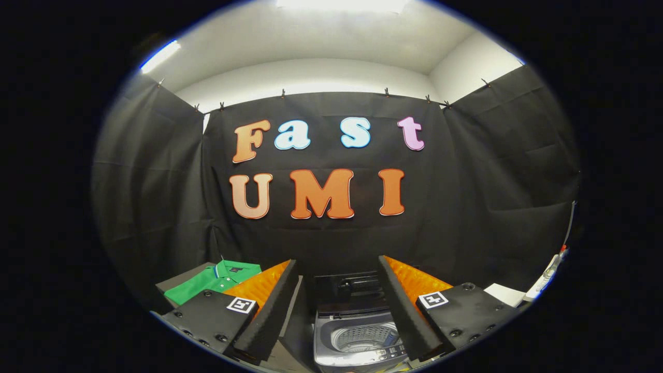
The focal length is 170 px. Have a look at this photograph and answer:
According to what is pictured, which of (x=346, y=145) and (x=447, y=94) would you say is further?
(x=447, y=94)

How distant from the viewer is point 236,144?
3.195ft

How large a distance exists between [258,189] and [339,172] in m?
0.527

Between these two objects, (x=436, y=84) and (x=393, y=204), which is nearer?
(x=393, y=204)

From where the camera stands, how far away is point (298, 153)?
1011 mm

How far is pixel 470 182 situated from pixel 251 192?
5.050 feet

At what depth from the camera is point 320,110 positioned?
1048 mm

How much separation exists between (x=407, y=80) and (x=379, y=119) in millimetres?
900

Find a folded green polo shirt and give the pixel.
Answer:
[215,280]

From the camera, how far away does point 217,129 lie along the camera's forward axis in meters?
0.937

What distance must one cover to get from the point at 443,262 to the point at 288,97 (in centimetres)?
185.5

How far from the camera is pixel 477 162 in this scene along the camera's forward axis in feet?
2.864

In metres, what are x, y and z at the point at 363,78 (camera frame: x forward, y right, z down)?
(1.209, 0.255, -1.195)

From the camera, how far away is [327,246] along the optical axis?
98.6 centimetres

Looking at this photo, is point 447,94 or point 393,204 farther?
point 447,94

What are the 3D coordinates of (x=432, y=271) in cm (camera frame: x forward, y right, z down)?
(93.7, 71.3, 69.6)

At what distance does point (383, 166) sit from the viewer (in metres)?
1.025

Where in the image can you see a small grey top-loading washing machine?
(357, 331)

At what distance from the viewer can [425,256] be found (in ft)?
3.151
